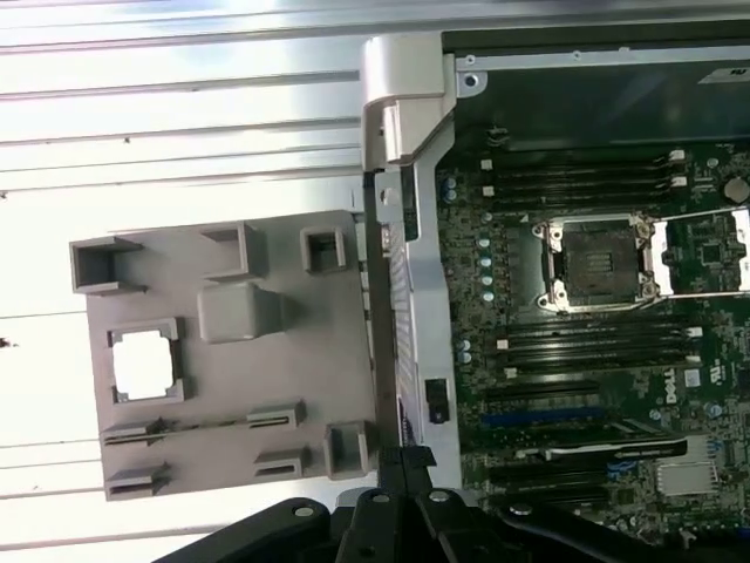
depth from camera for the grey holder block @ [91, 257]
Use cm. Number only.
34.3
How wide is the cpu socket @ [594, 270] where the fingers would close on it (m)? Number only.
0.082
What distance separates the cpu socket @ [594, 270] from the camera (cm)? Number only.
36.1
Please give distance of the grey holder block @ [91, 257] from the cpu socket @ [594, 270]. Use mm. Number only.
383
